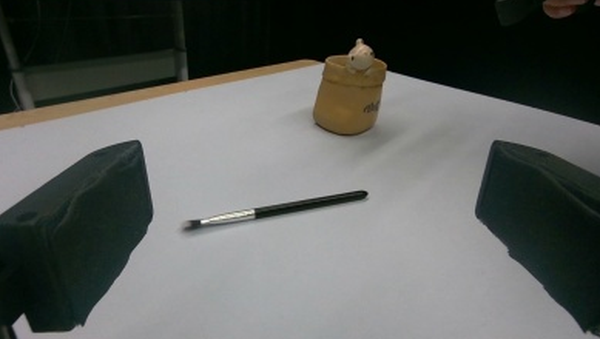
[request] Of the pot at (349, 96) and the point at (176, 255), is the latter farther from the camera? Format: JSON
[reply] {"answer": false}
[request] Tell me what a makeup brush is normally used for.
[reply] It is used to apply or blend makeup.
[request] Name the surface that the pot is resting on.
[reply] A white tabletop
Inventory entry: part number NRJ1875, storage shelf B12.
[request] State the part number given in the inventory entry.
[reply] NRJ1875
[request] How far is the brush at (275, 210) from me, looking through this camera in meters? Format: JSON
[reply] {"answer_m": 0.26}
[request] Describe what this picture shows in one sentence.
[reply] A thin black brush and a small yellowish pot with a little figure at its rim sit on a white tabletop, with two dark gripper fingers at the sides.
